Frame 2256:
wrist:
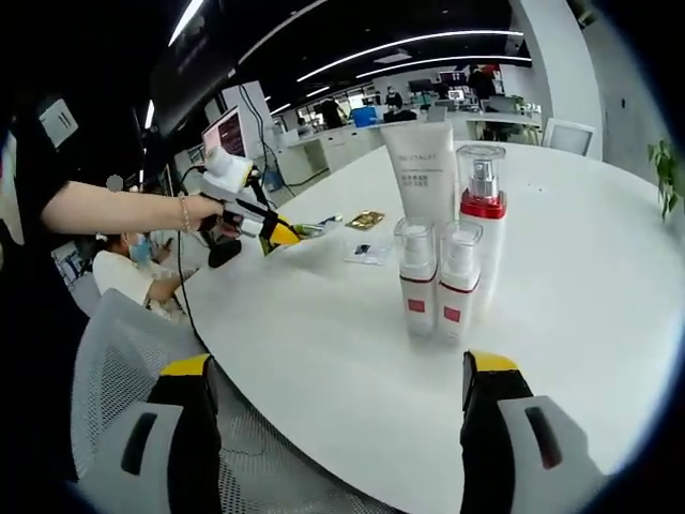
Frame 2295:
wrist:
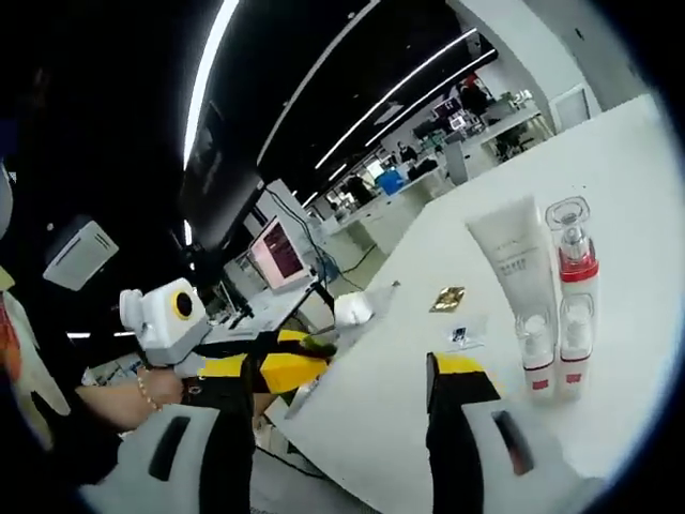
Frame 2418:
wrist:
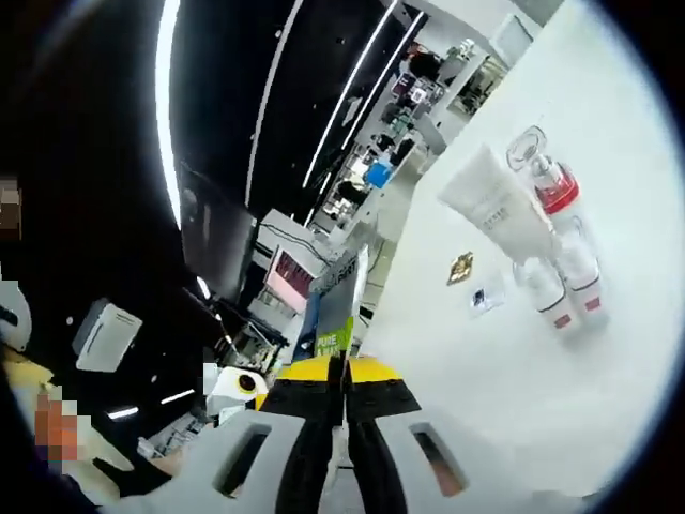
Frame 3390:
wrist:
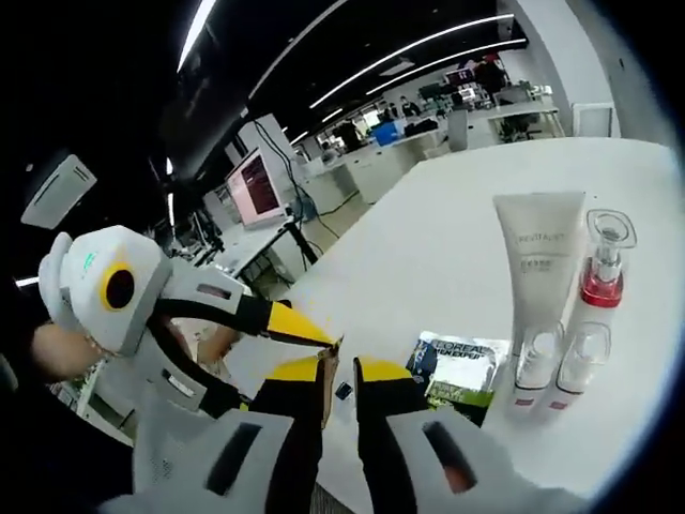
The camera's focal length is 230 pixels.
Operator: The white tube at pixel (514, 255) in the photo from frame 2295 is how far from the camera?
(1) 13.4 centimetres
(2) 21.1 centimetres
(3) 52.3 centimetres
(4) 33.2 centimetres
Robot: (1) 13.4 centimetres
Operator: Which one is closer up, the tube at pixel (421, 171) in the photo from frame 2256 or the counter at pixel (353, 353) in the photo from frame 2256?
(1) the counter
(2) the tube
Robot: (2) the tube
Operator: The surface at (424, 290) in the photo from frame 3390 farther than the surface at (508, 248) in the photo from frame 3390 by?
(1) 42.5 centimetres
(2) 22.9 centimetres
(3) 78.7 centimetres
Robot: (2) 22.9 centimetres
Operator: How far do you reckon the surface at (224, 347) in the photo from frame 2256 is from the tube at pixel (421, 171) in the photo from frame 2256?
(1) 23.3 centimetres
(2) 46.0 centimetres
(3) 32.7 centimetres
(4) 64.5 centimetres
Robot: (3) 32.7 centimetres
